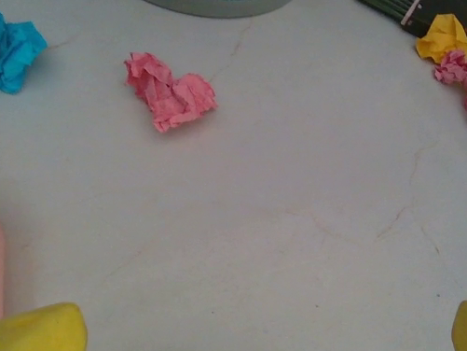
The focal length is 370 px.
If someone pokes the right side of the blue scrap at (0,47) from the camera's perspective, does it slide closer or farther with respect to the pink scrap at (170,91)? farther
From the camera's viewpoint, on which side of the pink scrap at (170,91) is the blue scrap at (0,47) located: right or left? left
